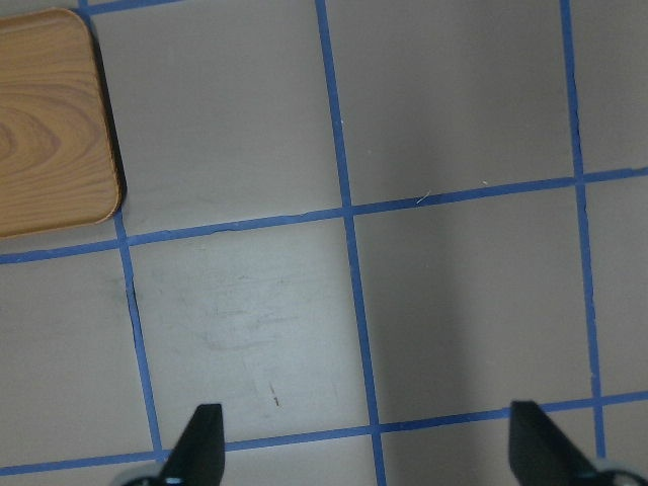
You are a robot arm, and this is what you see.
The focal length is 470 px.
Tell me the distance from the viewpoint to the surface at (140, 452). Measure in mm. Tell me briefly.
That's 519 mm.
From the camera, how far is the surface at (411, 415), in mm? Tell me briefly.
Depth: 509 mm.
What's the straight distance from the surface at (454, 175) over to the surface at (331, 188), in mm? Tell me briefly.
Looks like 128 mm.
